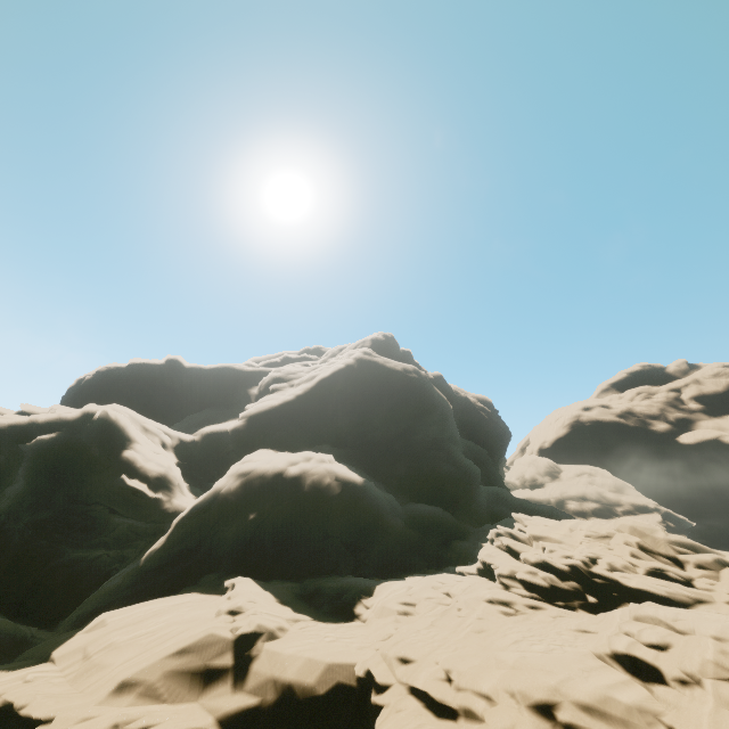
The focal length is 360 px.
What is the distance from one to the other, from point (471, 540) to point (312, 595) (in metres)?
13.3

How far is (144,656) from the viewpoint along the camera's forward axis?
1123cm

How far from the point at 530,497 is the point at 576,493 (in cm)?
920

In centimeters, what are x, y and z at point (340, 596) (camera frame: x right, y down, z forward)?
(-108, 1025, 1612)

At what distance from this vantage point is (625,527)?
15961mm

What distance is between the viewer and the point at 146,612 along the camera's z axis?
14.0m

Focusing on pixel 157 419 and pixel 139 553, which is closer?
pixel 139 553

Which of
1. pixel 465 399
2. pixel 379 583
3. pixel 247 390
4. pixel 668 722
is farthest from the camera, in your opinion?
pixel 465 399

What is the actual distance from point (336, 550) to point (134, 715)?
11.3 metres

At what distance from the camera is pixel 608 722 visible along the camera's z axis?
7.18 m

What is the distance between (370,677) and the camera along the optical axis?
32.9 feet

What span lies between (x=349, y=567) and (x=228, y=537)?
6638 mm

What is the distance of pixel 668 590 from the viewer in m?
12.1

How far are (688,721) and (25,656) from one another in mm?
19380

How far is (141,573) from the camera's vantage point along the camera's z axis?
17.5 meters

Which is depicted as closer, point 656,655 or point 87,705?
point 656,655

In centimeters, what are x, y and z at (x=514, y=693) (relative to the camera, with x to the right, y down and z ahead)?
(315, 691, 767)

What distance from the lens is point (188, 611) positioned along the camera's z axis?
13922mm

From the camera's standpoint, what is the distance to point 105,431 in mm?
20828

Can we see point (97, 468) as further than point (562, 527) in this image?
Yes

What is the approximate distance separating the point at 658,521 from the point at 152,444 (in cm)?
7737

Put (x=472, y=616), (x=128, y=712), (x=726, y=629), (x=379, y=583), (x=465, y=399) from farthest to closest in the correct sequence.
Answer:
1. (x=465, y=399)
2. (x=379, y=583)
3. (x=472, y=616)
4. (x=128, y=712)
5. (x=726, y=629)

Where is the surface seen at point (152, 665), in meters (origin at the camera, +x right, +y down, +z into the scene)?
(-6.24, 8.85, 10.70)
